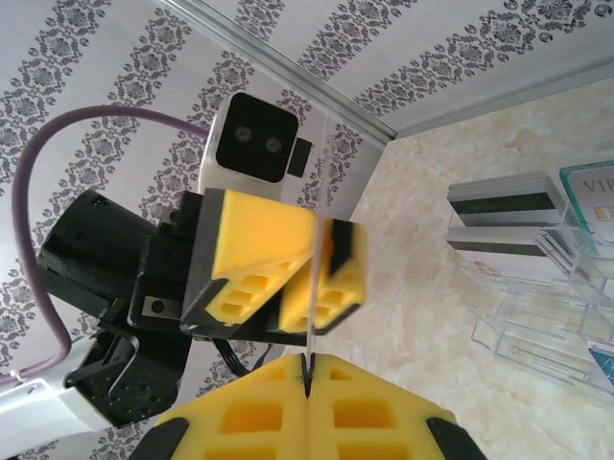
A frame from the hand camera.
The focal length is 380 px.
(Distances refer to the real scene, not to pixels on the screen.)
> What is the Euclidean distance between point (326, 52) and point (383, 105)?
14.8 cm
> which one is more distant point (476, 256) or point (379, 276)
point (379, 276)
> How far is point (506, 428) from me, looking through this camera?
29.3 cm
